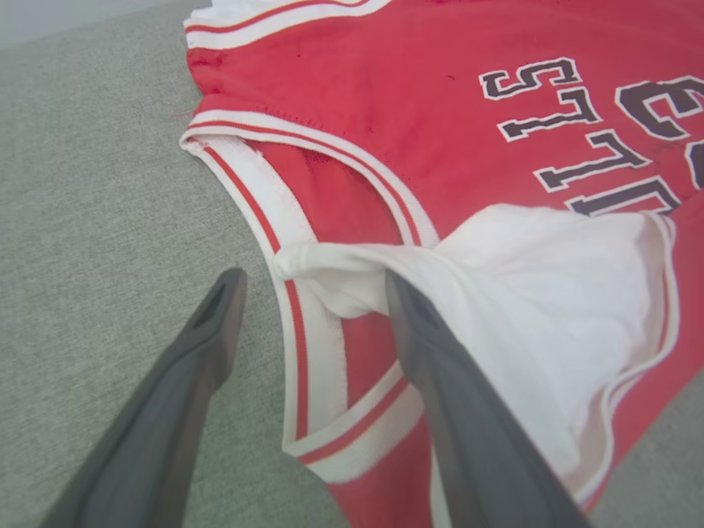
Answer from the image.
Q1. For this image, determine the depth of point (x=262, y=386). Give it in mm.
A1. 124 mm

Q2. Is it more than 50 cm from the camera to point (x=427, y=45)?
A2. no

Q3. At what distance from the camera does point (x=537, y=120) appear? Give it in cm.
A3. 19.1 cm

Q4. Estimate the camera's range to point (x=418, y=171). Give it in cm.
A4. 17.0 cm

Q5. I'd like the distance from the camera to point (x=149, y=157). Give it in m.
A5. 0.166 m

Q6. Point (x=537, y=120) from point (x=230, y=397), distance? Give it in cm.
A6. 19.7 cm

